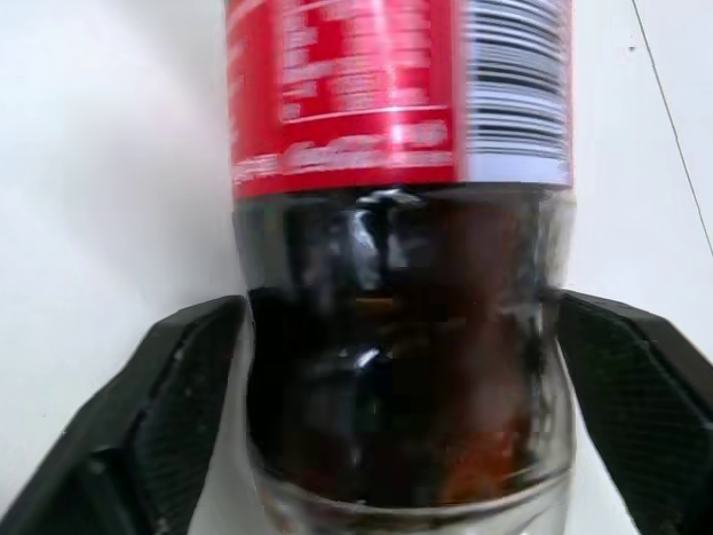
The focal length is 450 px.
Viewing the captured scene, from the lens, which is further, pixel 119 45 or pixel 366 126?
pixel 119 45

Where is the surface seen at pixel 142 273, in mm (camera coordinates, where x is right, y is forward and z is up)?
(-46, 97, -1)

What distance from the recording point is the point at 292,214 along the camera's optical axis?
66 mm

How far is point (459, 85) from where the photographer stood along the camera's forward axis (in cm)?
6.5

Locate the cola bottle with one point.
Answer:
(402,280)

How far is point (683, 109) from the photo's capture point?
0.180 meters

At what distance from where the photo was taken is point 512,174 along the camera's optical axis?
66mm

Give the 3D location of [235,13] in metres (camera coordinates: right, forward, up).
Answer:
(-0.020, 0.073, 0.042)

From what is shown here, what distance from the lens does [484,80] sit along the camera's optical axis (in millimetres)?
65

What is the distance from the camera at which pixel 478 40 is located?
0.064 meters

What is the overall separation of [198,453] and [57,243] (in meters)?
0.053

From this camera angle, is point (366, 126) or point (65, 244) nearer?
point (366, 126)

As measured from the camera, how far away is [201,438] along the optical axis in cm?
7.4

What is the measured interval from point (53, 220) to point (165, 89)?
36 mm

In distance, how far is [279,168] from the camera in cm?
6.5

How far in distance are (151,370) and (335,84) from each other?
0.049m

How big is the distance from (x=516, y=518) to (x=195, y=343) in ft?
0.208
